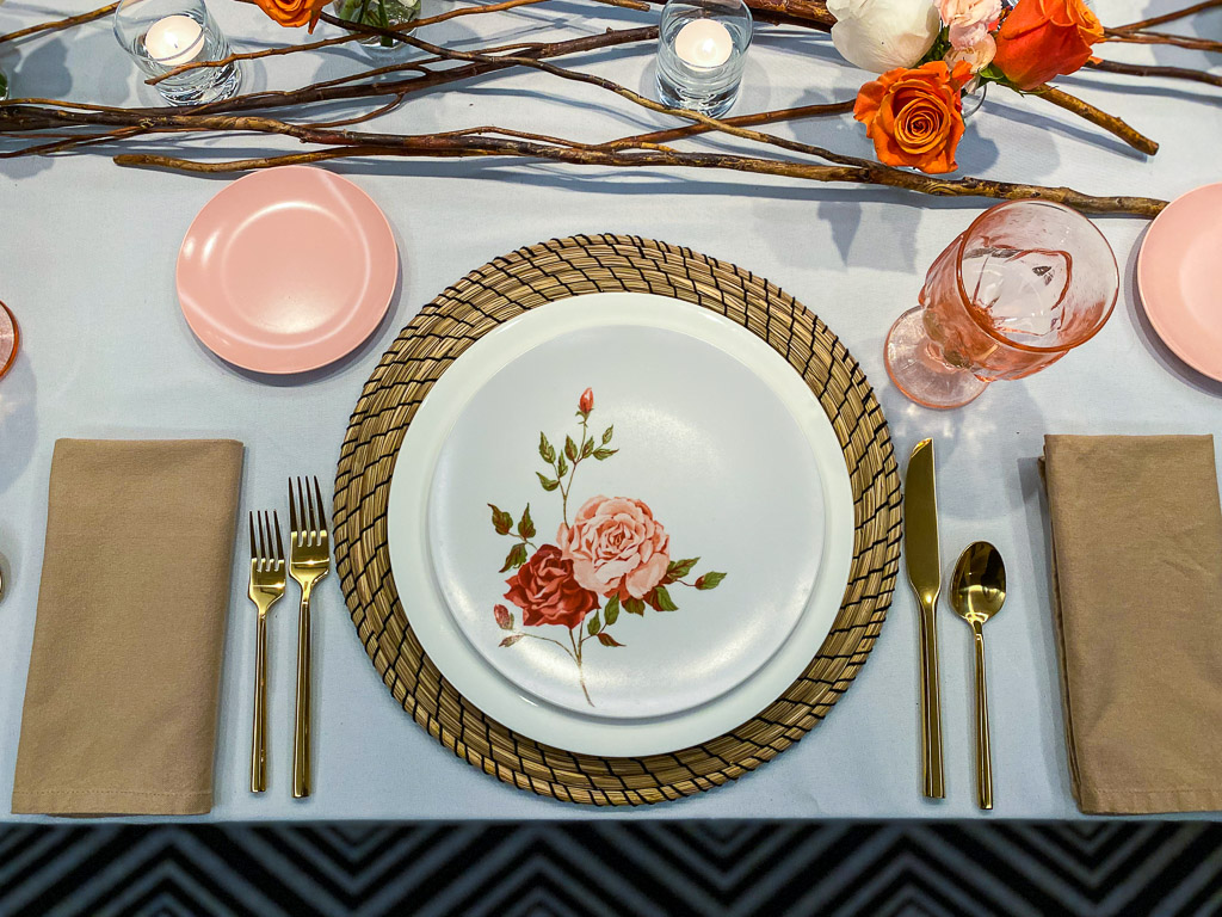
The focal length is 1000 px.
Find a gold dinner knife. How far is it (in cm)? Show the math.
Location: (926, 598)
Edges: (919, 444), (933, 799)
Apparent span = sqrt((933 - 919)**2 + (799 - 444)**2) = 355 px
Real span ~ 22.1 cm
Depth = focal length * real span / apparent span = 1000 * 22.1 / 355 = 62.3 cm
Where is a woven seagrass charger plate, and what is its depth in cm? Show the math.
Location: (446, 348)
Edges: (495, 259), (724, 777)
Apparent span = sqrt((724 - 495)**2 + (777 - 259)**2) = 566 px
Real span ~ 35.3 cm
Depth = focal length * real span / apparent span = 1000 * 35.3 / 566 = 62.4 cm
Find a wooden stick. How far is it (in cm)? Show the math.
Location: (687, 159)
Edges: (115, 159), (1164, 203)
Apparent span = sqrt((1164 - 115)**2 + (203 - 159)**2) = 1050 px
Real span ~ 69.6 cm
Depth = focal length * real span / apparent span = 1000 * 69.6 / 1050 = 66.3 cm
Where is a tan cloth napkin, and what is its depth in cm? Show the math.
Location: (130, 629)
Edges: (104, 813), (155, 443)
Apparent span = sqrt((155 - 104)**2 + (813 - 443)**2) = 373 px
Real span ~ 23.0 cm
Depth = focal length * real span / apparent span = 1000 * 23.0 / 373 = 61.7 cm
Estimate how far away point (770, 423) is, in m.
0.615
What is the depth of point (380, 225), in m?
0.668
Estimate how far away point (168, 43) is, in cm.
68.3
